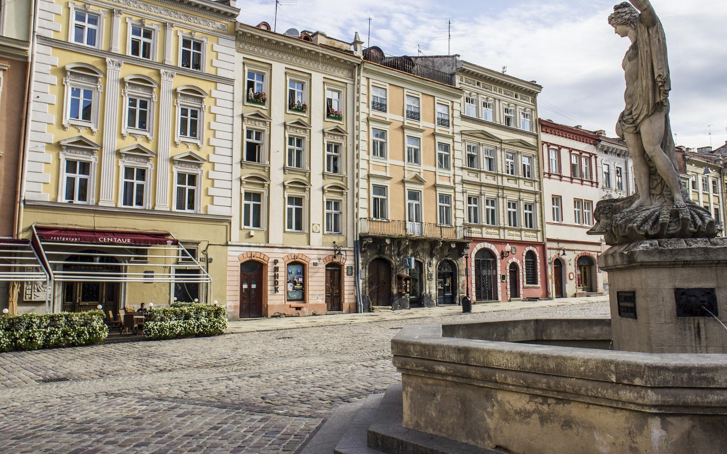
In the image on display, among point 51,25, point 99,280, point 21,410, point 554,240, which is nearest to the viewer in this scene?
point 21,410

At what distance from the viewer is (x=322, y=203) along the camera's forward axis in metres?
29.6

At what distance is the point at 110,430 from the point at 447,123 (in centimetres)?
3153

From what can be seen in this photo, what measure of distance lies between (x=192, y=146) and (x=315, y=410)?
66.7ft

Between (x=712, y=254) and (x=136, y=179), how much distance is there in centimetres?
2297

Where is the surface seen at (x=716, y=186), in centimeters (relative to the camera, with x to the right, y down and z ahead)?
(3332, -389, 5499)

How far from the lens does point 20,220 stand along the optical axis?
21202 millimetres

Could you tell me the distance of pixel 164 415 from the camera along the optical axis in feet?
24.2

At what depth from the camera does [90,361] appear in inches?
526

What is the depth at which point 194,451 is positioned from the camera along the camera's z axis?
576 centimetres

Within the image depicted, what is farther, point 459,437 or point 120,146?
point 120,146

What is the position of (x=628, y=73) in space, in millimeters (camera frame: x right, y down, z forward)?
(2753, -1600, 6007)

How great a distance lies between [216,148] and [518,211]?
21.0 m

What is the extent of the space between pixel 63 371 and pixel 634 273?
1131cm

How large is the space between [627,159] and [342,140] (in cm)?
2671

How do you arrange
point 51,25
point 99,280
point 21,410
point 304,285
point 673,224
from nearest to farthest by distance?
point 673,224
point 21,410
point 99,280
point 51,25
point 304,285

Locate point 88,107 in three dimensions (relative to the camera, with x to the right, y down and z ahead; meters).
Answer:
(-11.27, -4.88, 23.34)

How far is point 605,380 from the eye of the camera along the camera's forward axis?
298 centimetres

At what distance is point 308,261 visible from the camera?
94.2ft

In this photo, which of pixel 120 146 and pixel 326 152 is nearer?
pixel 120 146

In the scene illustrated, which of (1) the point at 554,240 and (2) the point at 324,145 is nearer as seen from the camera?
(2) the point at 324,145

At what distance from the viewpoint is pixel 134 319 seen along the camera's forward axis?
64.3 feet

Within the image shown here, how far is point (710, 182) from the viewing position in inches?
2130
